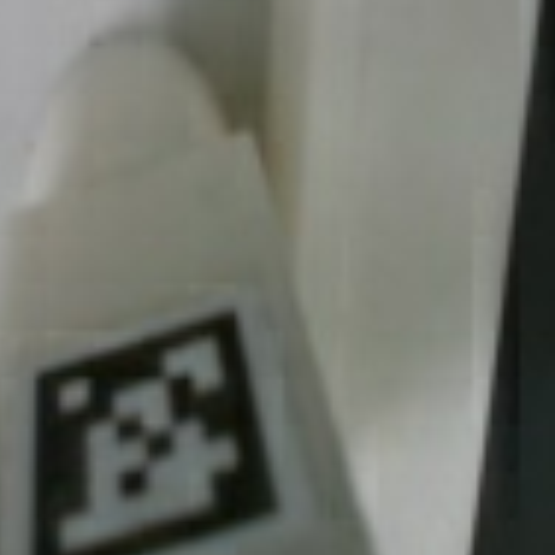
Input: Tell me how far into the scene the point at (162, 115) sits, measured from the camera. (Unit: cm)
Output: 12.2 cm
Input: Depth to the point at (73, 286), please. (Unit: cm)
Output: 9.9 cm
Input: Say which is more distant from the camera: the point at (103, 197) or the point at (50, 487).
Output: the point at (103, 197)
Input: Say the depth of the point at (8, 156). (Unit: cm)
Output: 13.2 cm
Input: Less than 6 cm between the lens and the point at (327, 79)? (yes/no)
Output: no
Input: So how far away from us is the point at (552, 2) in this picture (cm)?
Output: 14.7 cm
